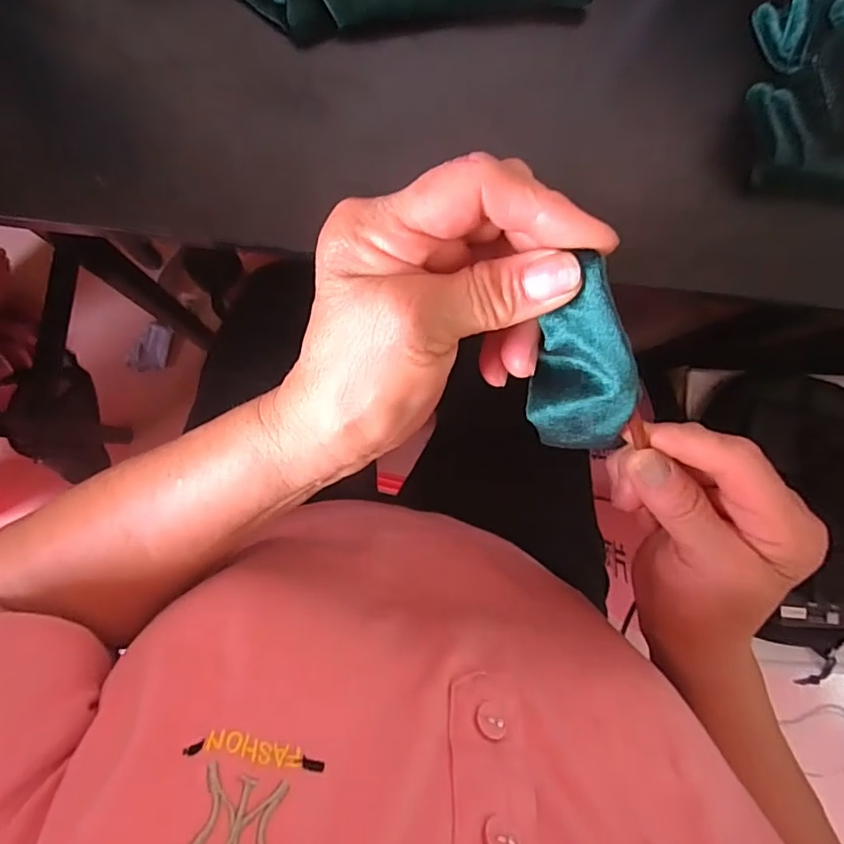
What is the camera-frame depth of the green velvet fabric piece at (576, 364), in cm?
21.2
